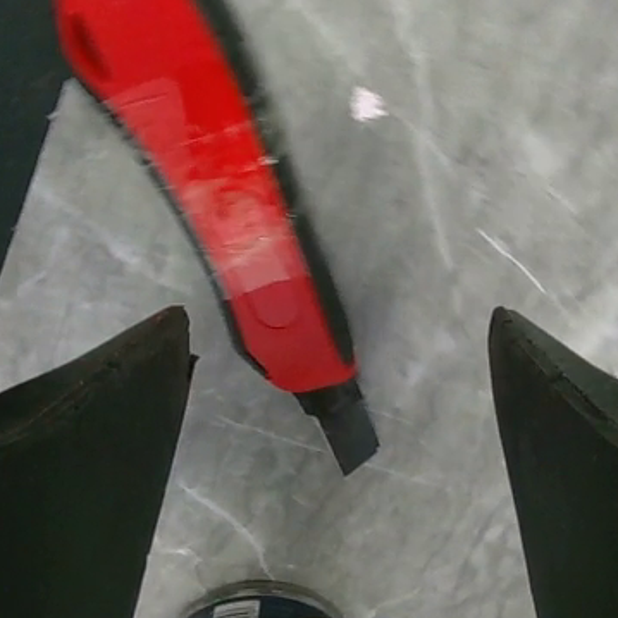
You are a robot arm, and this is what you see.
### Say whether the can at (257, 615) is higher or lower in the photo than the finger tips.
The can at (257, 615) is lower in the photo.

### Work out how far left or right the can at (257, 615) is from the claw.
Roughly 3.3cm left.

